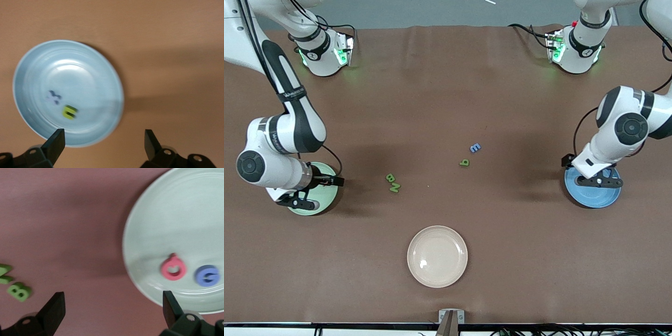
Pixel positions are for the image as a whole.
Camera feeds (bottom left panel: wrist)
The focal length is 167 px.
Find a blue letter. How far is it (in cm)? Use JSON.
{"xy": [207, 274], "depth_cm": 22.6}
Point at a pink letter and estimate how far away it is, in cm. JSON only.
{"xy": [173, 269], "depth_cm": 22.9}
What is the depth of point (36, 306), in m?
0.27
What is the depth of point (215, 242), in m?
0.21
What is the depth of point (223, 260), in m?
0.22
